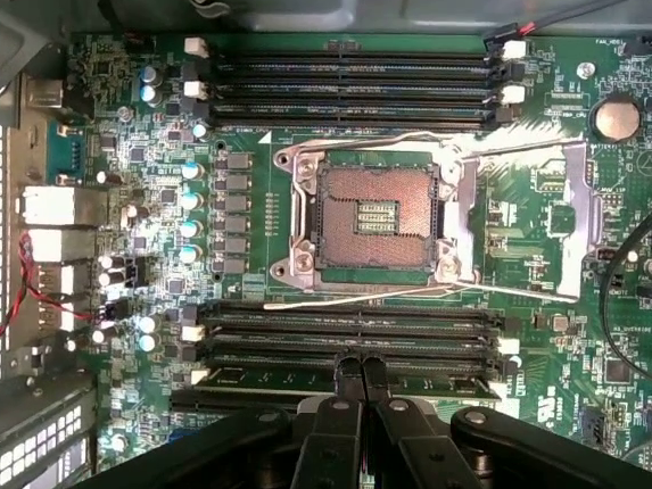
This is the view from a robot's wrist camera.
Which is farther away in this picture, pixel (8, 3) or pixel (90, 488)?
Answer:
Pixel (8, 3)
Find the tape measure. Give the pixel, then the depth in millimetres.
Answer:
Tape measure not visible
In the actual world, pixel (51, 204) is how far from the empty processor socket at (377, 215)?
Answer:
~150 millimetres
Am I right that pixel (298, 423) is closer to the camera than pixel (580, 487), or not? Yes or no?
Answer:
No
